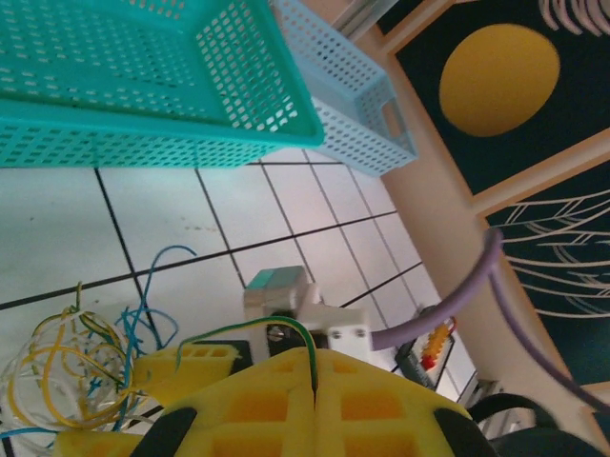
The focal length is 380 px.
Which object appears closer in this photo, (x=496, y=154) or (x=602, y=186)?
(x=602, y=186)

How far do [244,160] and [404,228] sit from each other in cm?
37.2

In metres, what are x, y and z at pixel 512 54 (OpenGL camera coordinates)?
(0.336, 0.283, -0.600)

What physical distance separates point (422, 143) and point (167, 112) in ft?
1.59

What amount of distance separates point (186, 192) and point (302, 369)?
0.32m

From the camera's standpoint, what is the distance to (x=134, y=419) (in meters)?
0.25

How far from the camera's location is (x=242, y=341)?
0.23 metres

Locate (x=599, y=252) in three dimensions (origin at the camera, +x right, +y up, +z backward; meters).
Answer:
(0.447, -0.033, -0.564)

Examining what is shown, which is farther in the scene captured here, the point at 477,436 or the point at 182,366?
the point at 182,366

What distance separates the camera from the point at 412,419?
2.40 inches

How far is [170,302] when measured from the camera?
1.011 feet

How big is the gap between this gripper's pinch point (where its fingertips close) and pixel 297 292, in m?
0.06

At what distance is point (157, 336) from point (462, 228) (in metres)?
0.57

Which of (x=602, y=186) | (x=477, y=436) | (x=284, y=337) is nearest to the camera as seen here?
(x=477, y=436)

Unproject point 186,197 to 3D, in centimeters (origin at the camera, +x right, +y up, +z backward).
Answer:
(-11.3, 3.2, -36.5)

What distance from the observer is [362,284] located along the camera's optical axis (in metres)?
0.51

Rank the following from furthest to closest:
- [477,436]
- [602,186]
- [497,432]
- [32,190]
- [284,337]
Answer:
[497,432] > [602,186] > [32,190] > [284,337] > [477,436]

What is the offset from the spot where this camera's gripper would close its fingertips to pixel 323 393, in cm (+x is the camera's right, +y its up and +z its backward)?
(0.2, 0.4, 2.5)

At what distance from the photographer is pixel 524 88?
0.60 meters

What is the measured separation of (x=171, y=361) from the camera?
21.6cm

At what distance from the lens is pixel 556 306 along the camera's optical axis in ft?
1.99

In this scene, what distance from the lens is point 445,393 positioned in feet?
1.75

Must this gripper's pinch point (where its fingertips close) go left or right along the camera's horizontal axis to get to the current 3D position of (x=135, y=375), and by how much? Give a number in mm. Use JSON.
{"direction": "left", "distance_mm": 100}

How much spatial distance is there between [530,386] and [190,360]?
65.2 cm

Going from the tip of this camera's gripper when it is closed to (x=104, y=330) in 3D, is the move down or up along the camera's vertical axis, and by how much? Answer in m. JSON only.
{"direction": "down", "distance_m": 0.032}

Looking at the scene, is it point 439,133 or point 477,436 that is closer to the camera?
point 477,436

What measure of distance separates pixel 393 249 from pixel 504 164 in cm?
24.0
